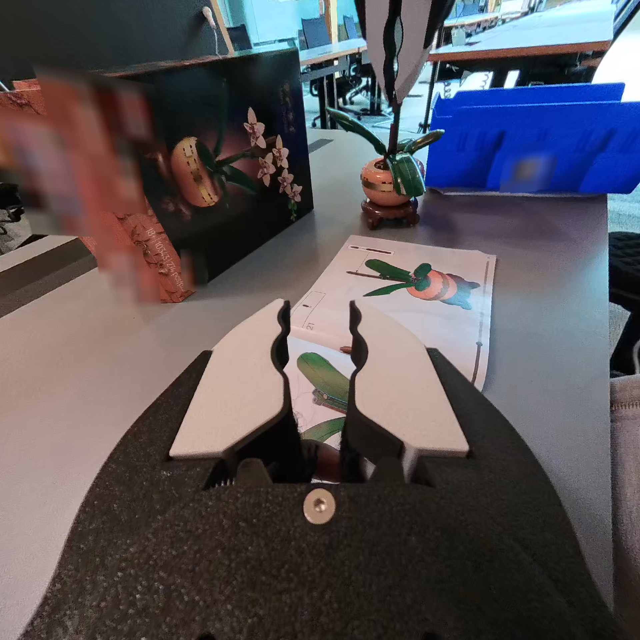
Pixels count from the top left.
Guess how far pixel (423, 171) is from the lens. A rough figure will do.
Pixel (423, 171) sits about 0.40 m away.
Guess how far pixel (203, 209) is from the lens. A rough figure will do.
Pixel (203, 209) sits about 0.29 m away.
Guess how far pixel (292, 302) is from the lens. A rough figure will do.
Pixel (292, 302) sits about 0.29 m away.
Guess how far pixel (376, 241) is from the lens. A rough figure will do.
Pixel (376, 241) sits about 0.36 m away.
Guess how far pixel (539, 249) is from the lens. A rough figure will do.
Pixel (539, 249) sits about 0.31 m away.
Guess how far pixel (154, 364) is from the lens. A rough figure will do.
Pixel (154, 364) sits about 0.25 m away.
